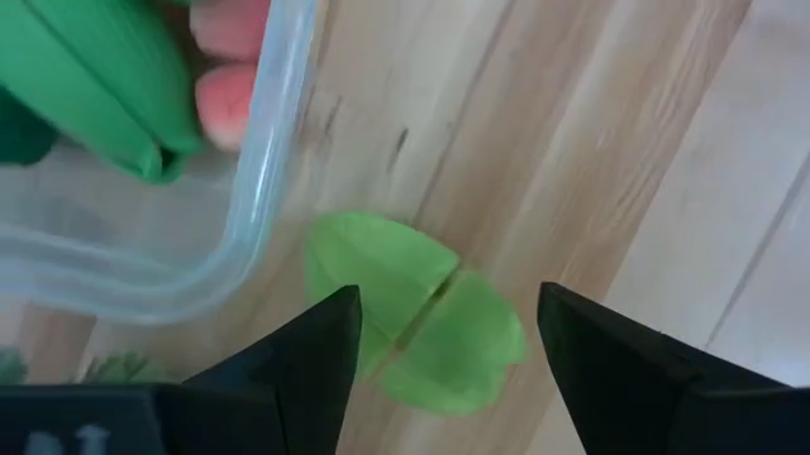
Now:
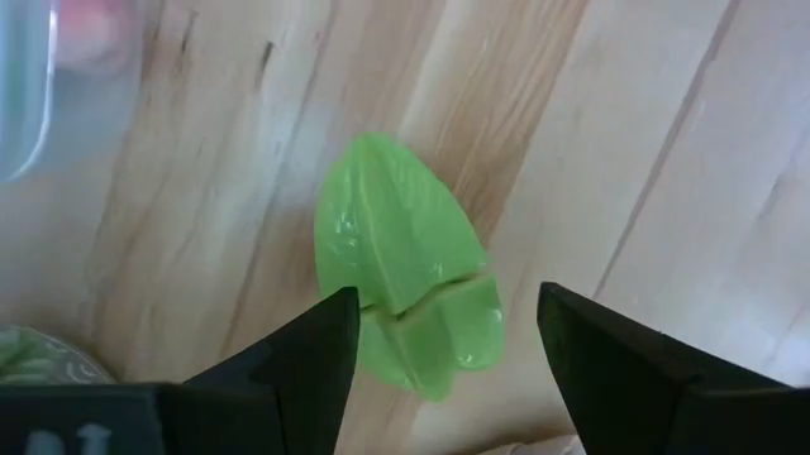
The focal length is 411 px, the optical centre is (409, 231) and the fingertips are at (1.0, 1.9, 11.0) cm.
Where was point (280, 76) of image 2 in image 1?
[413, 157]
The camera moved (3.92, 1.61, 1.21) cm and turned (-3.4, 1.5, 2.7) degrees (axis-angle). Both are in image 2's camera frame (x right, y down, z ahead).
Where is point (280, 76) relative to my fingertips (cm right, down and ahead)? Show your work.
Same point in image 1: (413, 157)
Lens distortion: small
Corrected for the turn = (413, 157) rotated by (3.4, -1.5, -2.7) degrees = (398, 132)
Shift in x = 398 - 280 = 118 px
Pixels from centre = 398 - 409 = -11 px
Depth = (focal length × move right - pixels from centre × move ahead) / shift = (411 × 3.92 - (-11) × 1.21) / 118 = (1611.12 - (-13.31)) / 118 = 1624.43 / 118 = 13.8 cm
Right of the camera = (x - centre x) × depth / focal length = (280 - 409) × 13.8 / 411 = -4.3 cm
Down from the camera = (y - centre y) × depth / focal length = (76 - 231) × 13.8 / 411 = -5.2 cm
From the fingertips = (right, down, depth) - fingertips = (-4.3, -5.2, 13.8) - (1.0, 1.9, 11.0) = (-5.3, -7.1, 2.8) cm
Between the fingers? no
